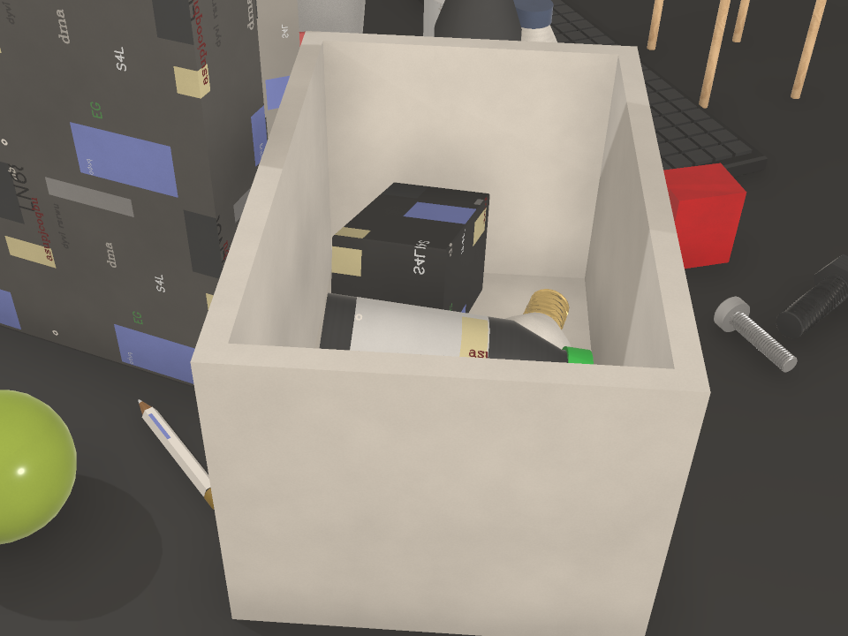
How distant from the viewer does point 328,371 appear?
40.5cm

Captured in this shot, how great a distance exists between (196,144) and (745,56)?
665 millimetres

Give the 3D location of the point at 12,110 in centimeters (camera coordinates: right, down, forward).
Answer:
(-21.8, -11.0, 55.7)

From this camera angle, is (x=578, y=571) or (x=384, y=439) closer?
(x=384, y=439)

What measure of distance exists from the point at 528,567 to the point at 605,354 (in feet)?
0.55

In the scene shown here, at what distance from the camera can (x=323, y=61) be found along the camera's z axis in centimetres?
63.6

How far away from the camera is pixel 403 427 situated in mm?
422

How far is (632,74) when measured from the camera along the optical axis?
1.974 ft

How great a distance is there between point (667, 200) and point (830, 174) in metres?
0.41

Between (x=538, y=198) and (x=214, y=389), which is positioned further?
(x=538, y=198)

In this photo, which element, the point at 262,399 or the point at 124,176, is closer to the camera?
the point at 262,399

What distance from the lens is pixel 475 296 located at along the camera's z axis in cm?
67.2

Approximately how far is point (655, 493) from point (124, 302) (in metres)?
0.34

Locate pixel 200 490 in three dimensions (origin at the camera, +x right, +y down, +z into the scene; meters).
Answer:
(-0.121, 0.094, 0.570)

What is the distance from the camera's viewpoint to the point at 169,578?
53.3 centimetres

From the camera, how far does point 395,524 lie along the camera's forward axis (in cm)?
46.1

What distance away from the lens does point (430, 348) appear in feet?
1.71
